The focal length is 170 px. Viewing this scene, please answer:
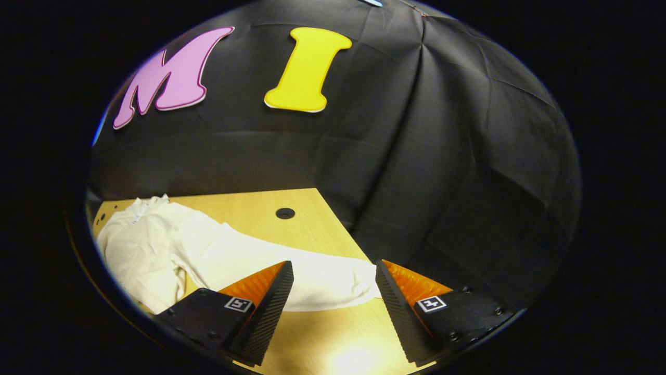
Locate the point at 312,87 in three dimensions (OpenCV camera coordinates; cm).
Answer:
(-5.6, -31.7, 36.6)

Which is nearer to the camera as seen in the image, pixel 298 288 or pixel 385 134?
pixel 298 288

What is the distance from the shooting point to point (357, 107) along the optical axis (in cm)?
45.9

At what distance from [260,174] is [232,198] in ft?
0.431

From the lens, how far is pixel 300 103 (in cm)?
38.4

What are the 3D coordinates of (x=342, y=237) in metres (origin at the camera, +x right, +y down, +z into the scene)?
(0.022, 0.131, 0.402)

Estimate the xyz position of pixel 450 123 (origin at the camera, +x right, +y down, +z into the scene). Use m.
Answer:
(0.366, -0.242, 0.388)

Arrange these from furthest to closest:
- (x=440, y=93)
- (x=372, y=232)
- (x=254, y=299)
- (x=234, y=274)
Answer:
(x=372, y=232) → (x=440, y=93) → (x=234, y=274) → (x=254, y=299)

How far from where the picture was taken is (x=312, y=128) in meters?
0.455

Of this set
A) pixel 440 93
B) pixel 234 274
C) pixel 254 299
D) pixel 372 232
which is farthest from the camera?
pixel 372 232

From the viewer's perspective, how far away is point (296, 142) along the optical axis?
467 millimetres

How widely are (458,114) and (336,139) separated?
42.1 cm

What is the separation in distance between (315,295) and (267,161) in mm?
422

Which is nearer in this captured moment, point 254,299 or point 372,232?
point 254,299

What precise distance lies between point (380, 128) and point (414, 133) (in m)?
0.125

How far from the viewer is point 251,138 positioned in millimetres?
396

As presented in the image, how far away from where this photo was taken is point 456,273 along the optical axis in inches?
15.93

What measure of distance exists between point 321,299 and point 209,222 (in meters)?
0.334

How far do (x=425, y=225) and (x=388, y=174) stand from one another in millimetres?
243

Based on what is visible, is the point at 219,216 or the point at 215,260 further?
the point at 219,216

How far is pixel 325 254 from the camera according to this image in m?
0.340

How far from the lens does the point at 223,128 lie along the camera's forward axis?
337 mm

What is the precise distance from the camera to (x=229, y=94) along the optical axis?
282 mm
